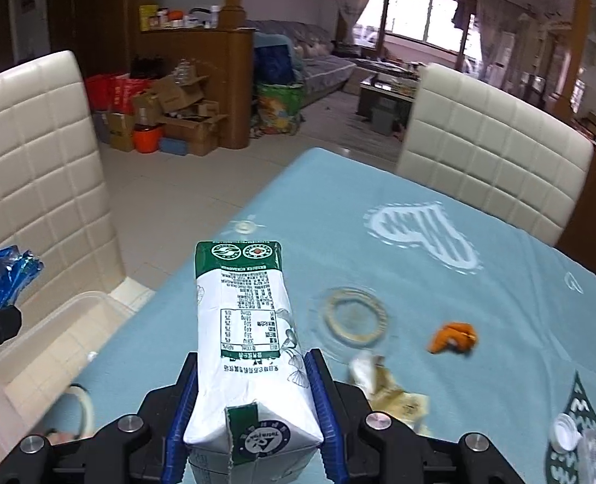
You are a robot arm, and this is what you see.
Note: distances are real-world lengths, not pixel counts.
**How far do you reckon point 150,134 is from point 206,290?**
2.3 m

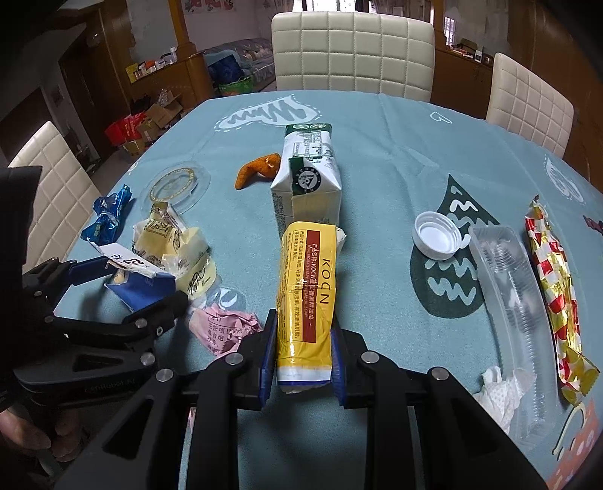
**How far do you reckon point 121,375 is from point 415,80?**
0.7 m

